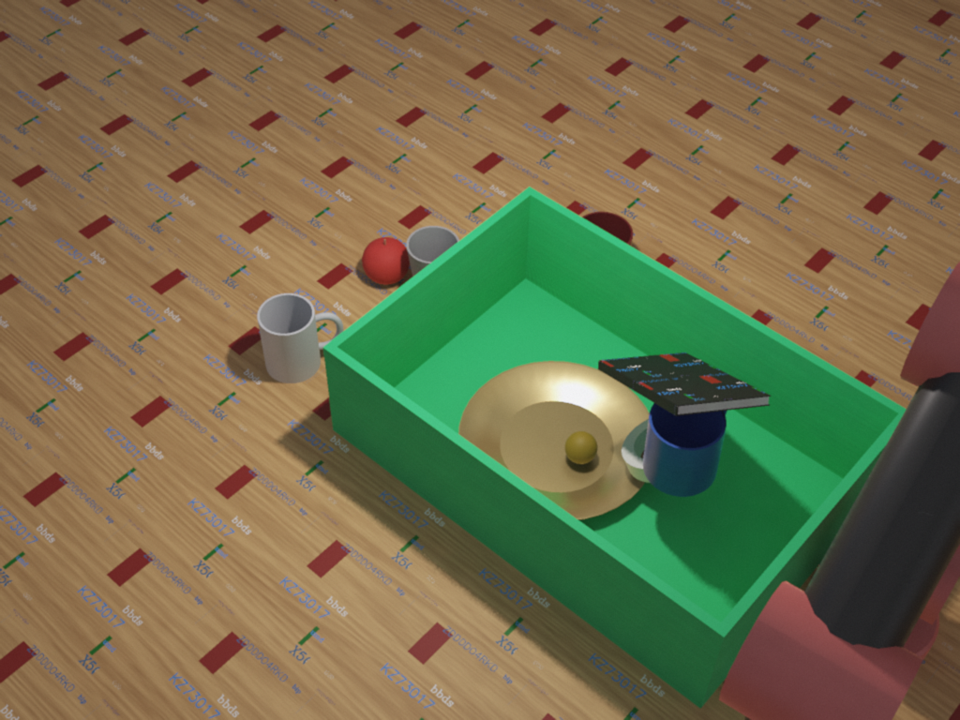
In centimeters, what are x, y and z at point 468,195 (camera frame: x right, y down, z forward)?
(-1.9, -26.0, 202.4)

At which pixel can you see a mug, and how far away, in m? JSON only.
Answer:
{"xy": [682, 462], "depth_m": 1.494}

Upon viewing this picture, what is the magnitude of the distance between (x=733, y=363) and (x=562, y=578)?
1.280 ft

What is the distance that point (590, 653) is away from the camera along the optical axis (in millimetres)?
1511

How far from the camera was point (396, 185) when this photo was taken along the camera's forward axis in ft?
6.686

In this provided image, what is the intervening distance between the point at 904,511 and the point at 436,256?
101.6 centimetres

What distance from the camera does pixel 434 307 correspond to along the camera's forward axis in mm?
1732

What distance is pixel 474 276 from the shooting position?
5.824ft

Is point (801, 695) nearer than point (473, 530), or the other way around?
point (801, 695)

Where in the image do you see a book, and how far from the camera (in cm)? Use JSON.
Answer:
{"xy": [683, 383], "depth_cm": 151.5}

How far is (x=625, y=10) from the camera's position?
2354mm

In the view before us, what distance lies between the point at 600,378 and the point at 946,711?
601mm

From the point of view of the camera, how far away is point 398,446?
5.278 ft

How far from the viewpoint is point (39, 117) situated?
7.004 ft

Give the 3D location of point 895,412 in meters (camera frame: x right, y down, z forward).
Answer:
(0.499, 0.062, 1.537)

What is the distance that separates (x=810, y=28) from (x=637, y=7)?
1.039 ft

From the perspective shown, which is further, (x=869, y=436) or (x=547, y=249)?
(x=547, y=249)

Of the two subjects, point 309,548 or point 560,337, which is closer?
point 309,548

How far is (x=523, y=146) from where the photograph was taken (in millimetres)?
2103
